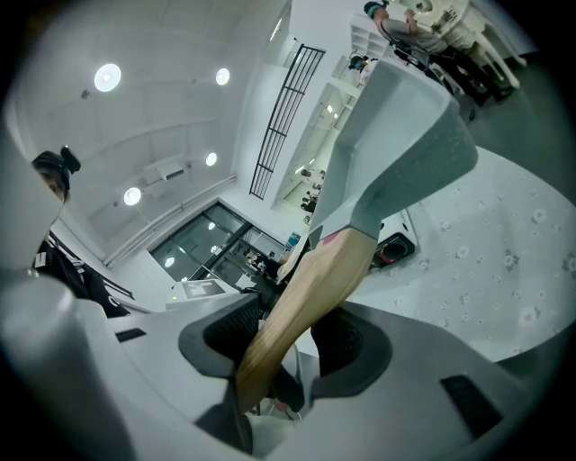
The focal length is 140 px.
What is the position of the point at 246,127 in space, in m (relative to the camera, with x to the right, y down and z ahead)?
(-1.644, -4.107, 4.639)

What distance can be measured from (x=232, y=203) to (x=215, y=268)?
288.0cm

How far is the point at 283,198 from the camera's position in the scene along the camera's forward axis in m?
7.15

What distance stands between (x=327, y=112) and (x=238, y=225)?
230.52 inches

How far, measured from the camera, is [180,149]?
375.1cm

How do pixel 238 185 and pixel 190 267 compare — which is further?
pixel 238 185

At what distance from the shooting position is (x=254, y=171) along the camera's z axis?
223.00 inches

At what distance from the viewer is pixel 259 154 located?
505.8 cm

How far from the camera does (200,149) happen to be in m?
4.53

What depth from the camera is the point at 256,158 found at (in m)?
5.30

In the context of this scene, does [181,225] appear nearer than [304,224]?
Yes

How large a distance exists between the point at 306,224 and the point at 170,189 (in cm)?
599.7

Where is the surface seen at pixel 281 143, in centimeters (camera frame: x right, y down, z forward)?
(-20.4, -312.1, 450.3)

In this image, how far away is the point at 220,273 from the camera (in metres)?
4.21

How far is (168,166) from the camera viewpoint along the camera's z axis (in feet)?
10.81

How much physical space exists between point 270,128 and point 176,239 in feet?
17.56
